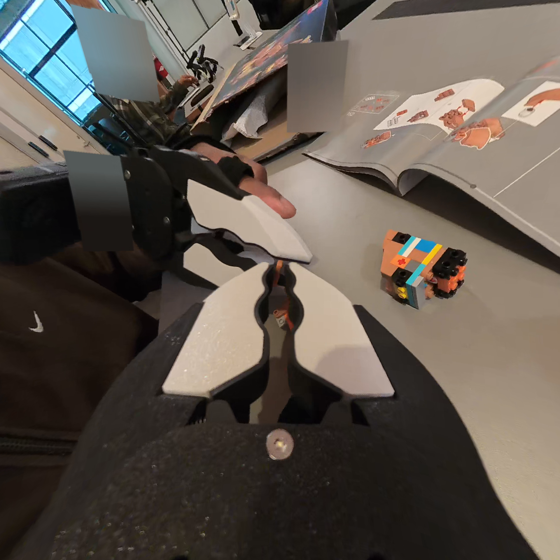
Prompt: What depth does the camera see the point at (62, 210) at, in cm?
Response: About 13 centimeters.

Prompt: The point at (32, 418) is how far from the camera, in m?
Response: About 0.18 meters.

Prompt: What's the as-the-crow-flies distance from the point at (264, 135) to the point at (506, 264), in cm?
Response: About 43 centimeters.

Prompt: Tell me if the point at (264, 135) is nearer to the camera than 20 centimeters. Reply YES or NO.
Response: NO.

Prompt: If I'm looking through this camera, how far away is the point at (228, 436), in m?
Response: About 0.05 meters.

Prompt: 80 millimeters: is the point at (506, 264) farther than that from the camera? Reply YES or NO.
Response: YES.

